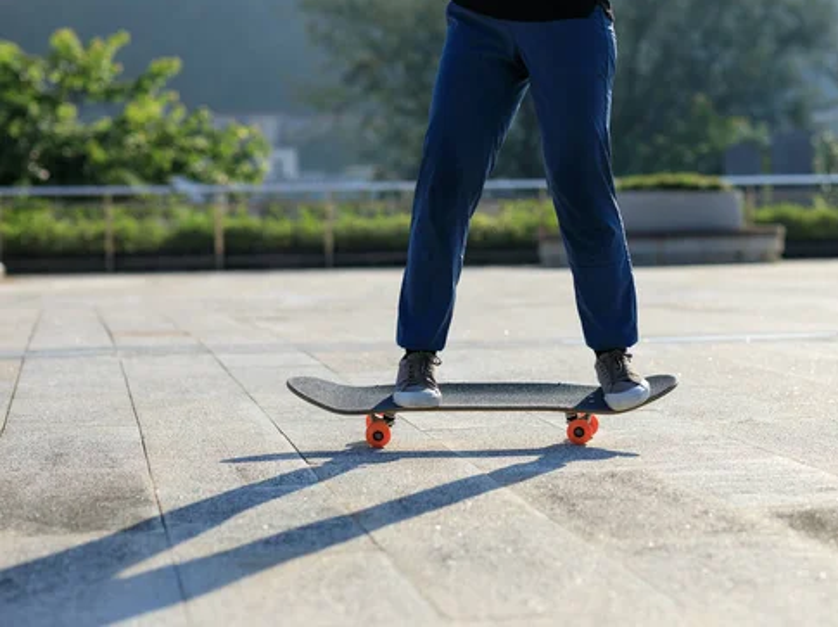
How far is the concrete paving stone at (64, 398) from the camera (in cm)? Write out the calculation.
Endpoints: (12, 400), (125, 391)
Physical size ≈ 35.0 cm
Apparent size = √((125 - 12)² + (400 - 391)²) = 113 px
Focal length ≈ 1700 px
Distance from the camera = focal length · physical size / apparent size = 1700 · 35.0 / 113 = 526.5 cm
